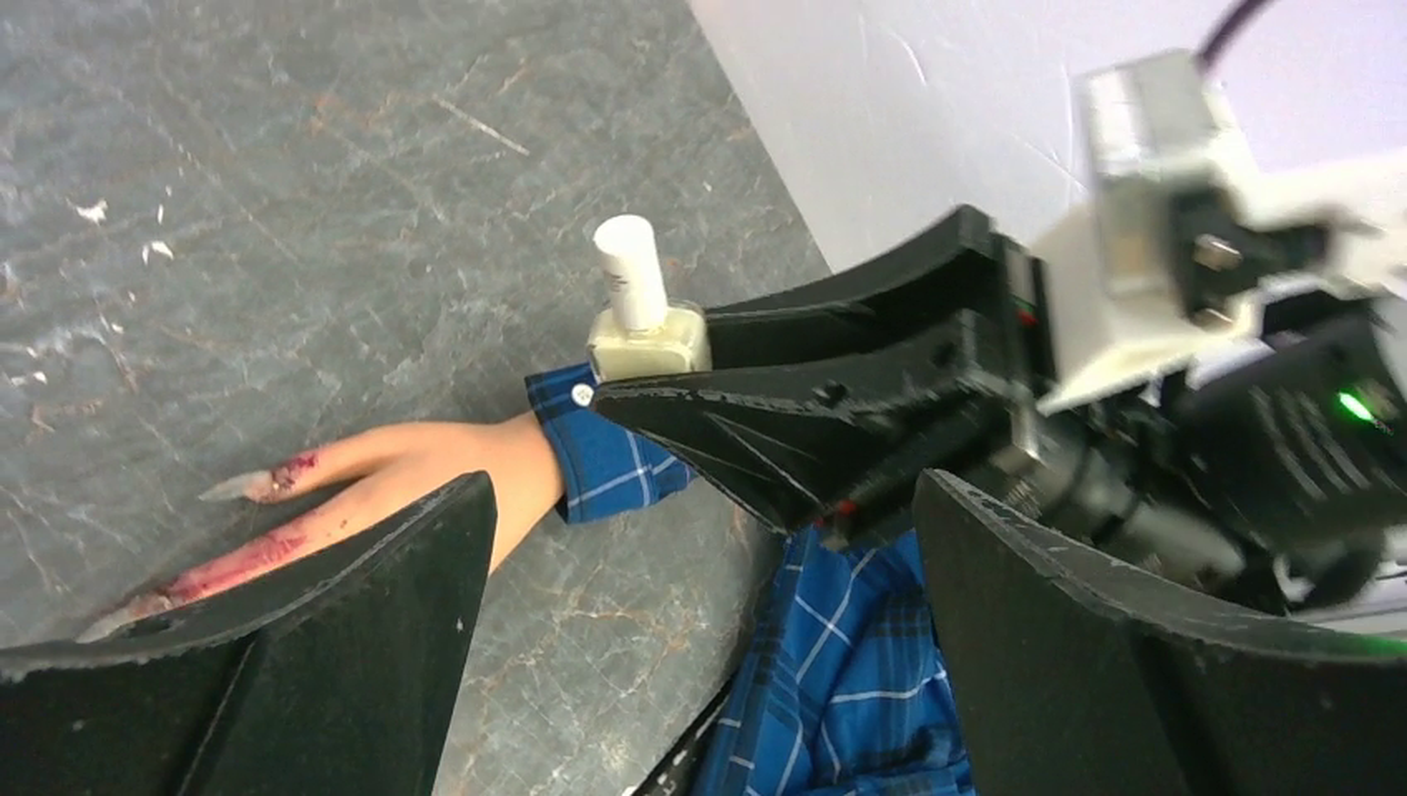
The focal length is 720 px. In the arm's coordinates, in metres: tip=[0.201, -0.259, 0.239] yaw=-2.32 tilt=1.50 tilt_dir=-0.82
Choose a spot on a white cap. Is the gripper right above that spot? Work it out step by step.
White cap: at (623, 239)
Where the gripper would land: (317, 674)
Offset right in the picture ≈ -0.016 m (measured parallel to the ground, though from here the point appears right of the landing spot)
Offset up in the picture ≈ 0.073 m
Picture right, in the arm's axes = (cos(yaw), sin(yaw)) = (cos(-2.32), sin(-2.32)) = (-0.681, -0.732)
Picture up, in the arm's axes = (-sin(yaw), cos(yaw)) = (0.732, -0.681)
Move = offset right · picture right + offset up · picture up = -0.016 · (-0.681, -0.732) + 0.073 · (0.732, -0.681) = (0.064, -0.038) m
Goal = tip + move = (0.201, -0.259) + (0.064, -0.038) = (0.265, -0.297) m
Length of the move = √(0.064² + (-0.038)²) = 0.074 m
Lined up (within 0.02 m)? 0.074 ≥ 0.02, so no
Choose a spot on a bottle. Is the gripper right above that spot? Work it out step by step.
Bottle: at (647, 340)
Where the gripper would land: (317, 674)
Offset right in the picture ≈ 0.010 m
Offset up in the picture ≈ 0.065 m
Picture right, in the arm's axes = (cos(yaw), sin(yaw)) = (cos(-2.32), sin(-2.32)) = (-0.681, -0.732)
Picture up, in the arm's axes = (-sin(yaw), cos(yaw)) = (0.732, -0.681)
Move = offset right · picture right + offset up · picture up = 0.010 · (-0.681, -0.732) + 0.065 · (0.732, -0.681) = (0.041, -0.052) m
Goal = tip + move = (0.201, -0.259) + (0.041, -0.052) = (0.242, -0.311) m
Length of the move = √(0.041² + (-0.052)²) = 0.066 m
Lined up (within 0.02 m)? 0.066 ≥ 0.02, so no
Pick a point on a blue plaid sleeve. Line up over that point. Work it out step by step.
Blue plaid sleeve: at (837, 720)
Where the gripper would land: (317, 674)
Offset right in the picture ≈ 0.309 m
Offset up in the picture ≈ 0.014 m (measured parallel to the ground, though from here the point appears below the landing spot)
Picture right, in the arm's axes = (cos(yaw), sin(yaw)) = (cos(-2.32), sin(-2.32)) = (-0.681, -0.732)
Picture up, in the arm's axes = (-sin(yaw), cos(yaw)) = (0.732, -0.681)
Move = offset right · picture right + offset up · picture up = 0.309 · (-0.681, -0.732) + 0.014 · (0.732, -0.681) = (-0.200, -0.236) m
Goal = tip + move = (0.201, -0.259) + (-0.200, -0.236) = (0.001, -0.495) m
Length of the move = √((-0.200)² + (-0.236)²) = 0.309 m
Lined up to begin with (within 0.02 m)? 0.309 ≥ 0.02, so no
